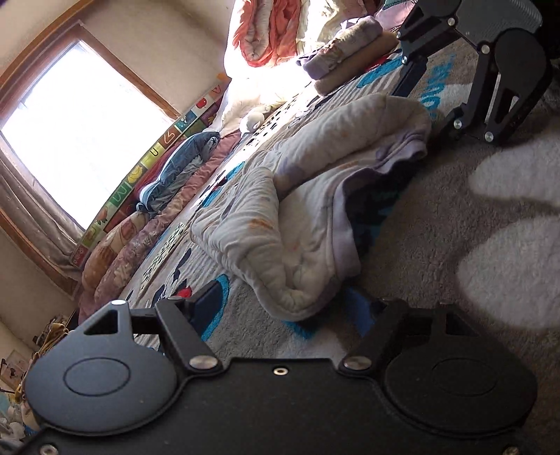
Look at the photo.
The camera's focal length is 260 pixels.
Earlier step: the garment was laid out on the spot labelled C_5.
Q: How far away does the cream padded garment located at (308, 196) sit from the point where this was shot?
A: About 18.5 cm
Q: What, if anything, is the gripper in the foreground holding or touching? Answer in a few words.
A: Possibly the pale garment's near edge; contact is unclear.
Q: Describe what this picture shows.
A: A pale padded garment lies on a grey patterned blanket in a room with a bright window, with piles of folded fabric behind it and black gripper parts in the foreground.
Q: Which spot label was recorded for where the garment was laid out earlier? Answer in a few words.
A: Spot C_5
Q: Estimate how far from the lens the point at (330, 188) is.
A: About 16.3 cm
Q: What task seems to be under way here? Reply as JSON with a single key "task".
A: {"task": "folding or handling a piece of clothing laid out on a blanket"}
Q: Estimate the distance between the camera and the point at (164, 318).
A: About 7.8 cm
